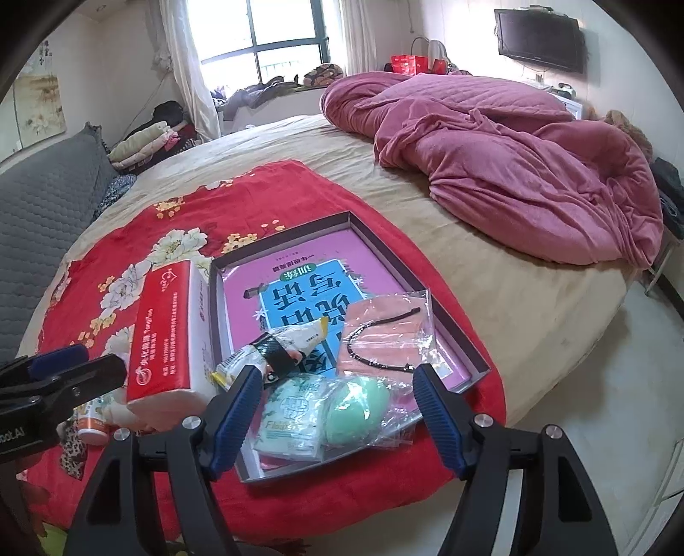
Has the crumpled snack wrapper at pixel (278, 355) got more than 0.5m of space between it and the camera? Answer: No
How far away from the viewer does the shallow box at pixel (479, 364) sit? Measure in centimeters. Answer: ~20.6cm
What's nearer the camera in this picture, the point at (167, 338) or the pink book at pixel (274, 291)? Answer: The point at (167, 338)
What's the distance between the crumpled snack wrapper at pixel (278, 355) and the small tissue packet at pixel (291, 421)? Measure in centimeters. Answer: ~5.8cm
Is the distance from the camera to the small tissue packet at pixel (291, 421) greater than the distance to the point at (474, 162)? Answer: No
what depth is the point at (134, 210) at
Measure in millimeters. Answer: ~729mm
